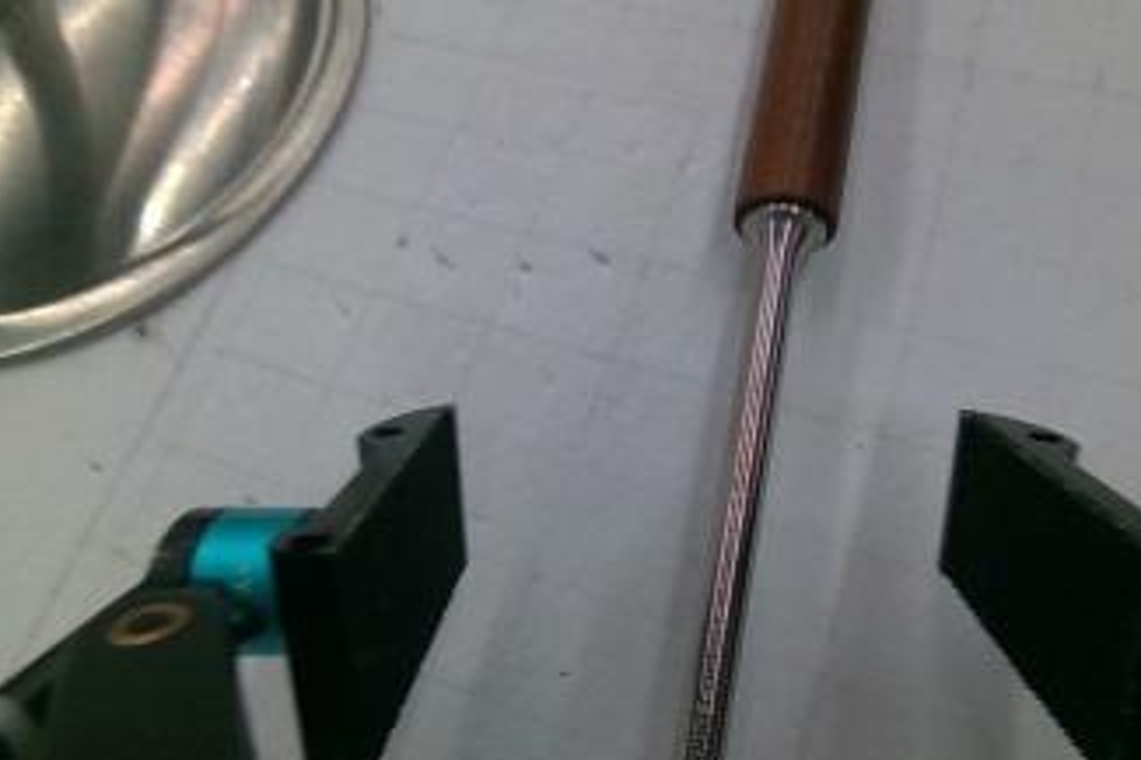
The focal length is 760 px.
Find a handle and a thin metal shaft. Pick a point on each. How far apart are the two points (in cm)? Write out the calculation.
Handle: pixel (813, 110), depth ~ 12.7 cm
Thin metal shaft: pixel (782, 229), depth ~ 12.3 cm
Gap across the image ~ 2.2 cm
Depth gap = 12.7 - 12.3 = 0.4 cm
Distance = sqrt(gap across the image**2 + depth gap**2) = sqrt(2.2**2 + 0.4**2) = 2.2 cm
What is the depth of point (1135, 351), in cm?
12.7
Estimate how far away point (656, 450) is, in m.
0.129
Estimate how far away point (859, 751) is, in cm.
11.1
